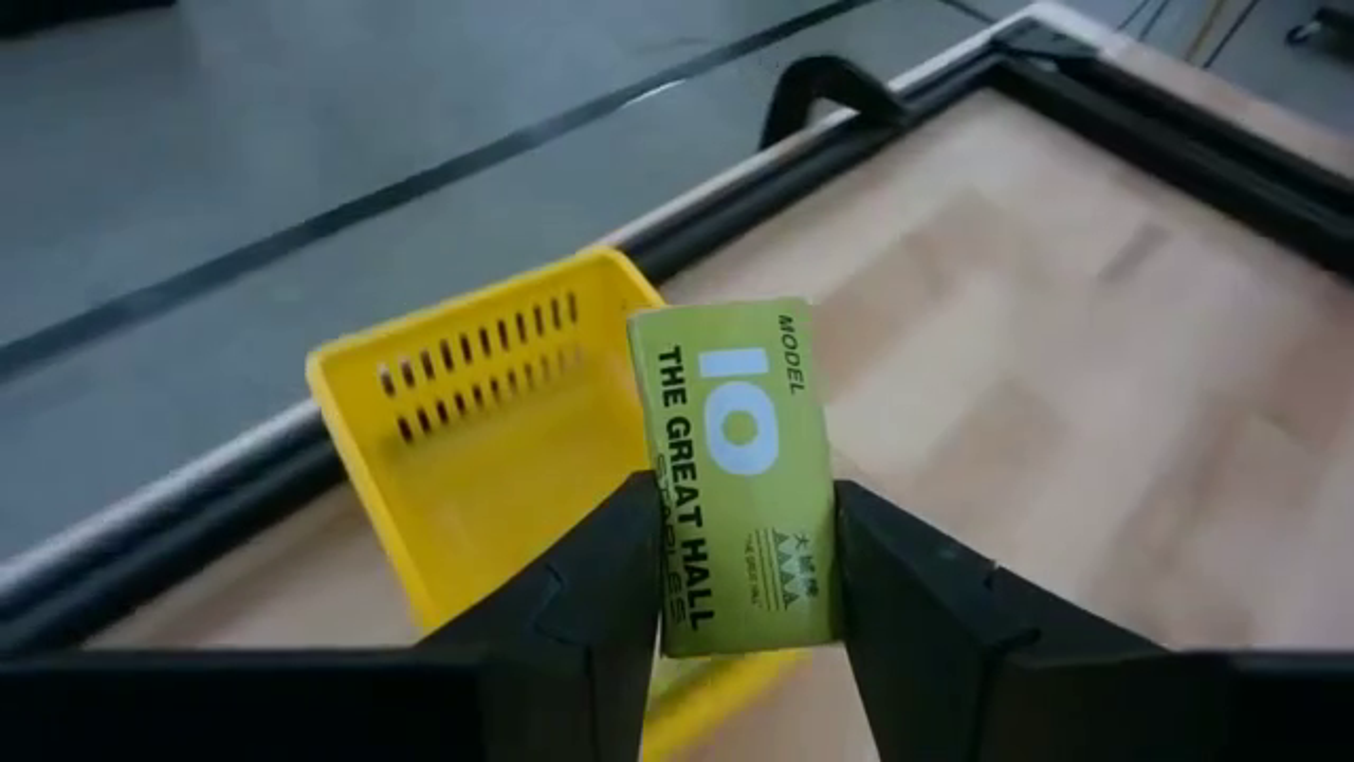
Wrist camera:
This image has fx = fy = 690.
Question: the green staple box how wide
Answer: 0.025 m.

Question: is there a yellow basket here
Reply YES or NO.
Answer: YES.

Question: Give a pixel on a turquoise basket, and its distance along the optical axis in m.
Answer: Turquoise basket not found.

